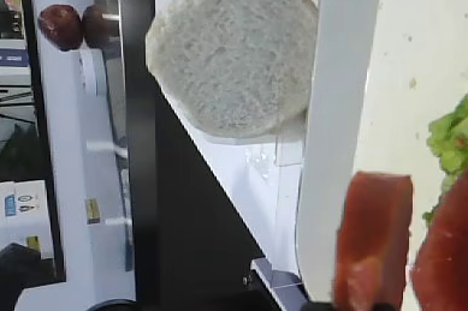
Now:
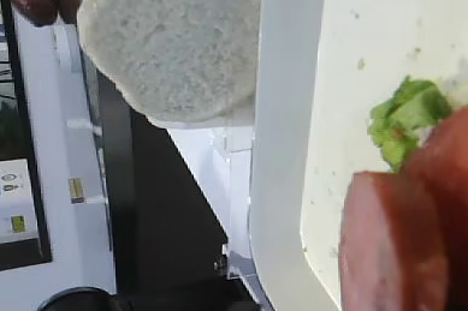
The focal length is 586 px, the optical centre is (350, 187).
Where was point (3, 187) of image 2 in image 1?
[19, 208]
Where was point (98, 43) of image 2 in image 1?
[163, 65]
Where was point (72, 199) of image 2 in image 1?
[88, 220]
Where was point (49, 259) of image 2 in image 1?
[63, 279]
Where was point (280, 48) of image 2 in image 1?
[333, 69]
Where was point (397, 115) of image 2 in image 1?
[460, 127]
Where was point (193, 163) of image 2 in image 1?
[226, 181]
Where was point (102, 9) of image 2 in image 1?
[170, 33]
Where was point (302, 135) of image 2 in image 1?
[349, 150]
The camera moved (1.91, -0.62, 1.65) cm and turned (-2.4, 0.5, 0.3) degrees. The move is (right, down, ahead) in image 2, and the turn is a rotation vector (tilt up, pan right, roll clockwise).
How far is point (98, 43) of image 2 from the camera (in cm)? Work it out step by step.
In image 1: (163, 65)
Lens distortion: small
Corrected for the turn = (163, 65) rotated by (2.4, -0.5, -0.3) degrees = (155, 40)
Shift in x = 155 - 98 = 57 px
Pixels from centre = 155 - 350 = -195 px
Depth = (focal length · move right - pixels from centre · move ahead) / shift = (586 · 1.91 - (-195) · 1.65) / 57 = (1119.26 - (-321.75)) / 57 = 1441.01 / 57 = 25.3 cm
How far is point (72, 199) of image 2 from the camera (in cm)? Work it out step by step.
In image 1: (88, 220)
Lens distortion: small
Corrected for the turn = (88, 220) rotated by (2.4, -0.5, -0.3) degrees = (82, 197)
Shift in x = 82 - 72 = 10 px
Pixels from centre = 82 - 350 = -268 px
Depth = (focal length · move right - pixels from centre · move ahead) / shift = (586 · 1.91 - (-268) · 1.65) / 10 = (1119.26 - (-442.2)) / 10 = 1561.46 / 10 = 156.1 cm
